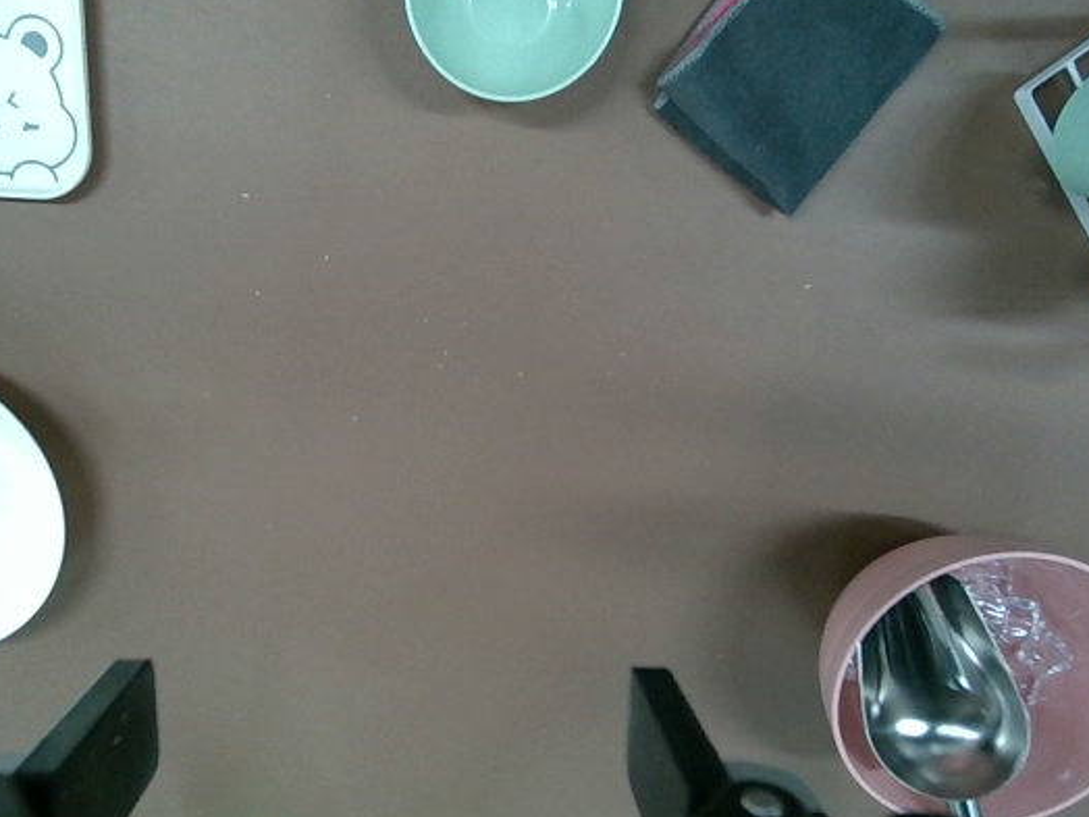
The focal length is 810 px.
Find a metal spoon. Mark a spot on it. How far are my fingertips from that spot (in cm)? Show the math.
Where the fingertips would meet: pixel (399, 685), depth: about 16.4 cm
Metal spoon: pixel (942, 701), depth: about 51.8 cm
Ahead = object depth - fingertip depth = 51.8 - 16.4 = 35.4 cm
Right of the fingertips: about 33.0 cm
Down from the fingertips: about 14.2 cm
Total distance = sqrt(ahead^2 + right^2 + down^2) = sqrt(35.4^2 + 33.0^2 + 14.2^2) = 50.4 cm
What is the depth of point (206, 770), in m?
0.64
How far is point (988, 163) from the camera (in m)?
0.51
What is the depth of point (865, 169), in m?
0.51
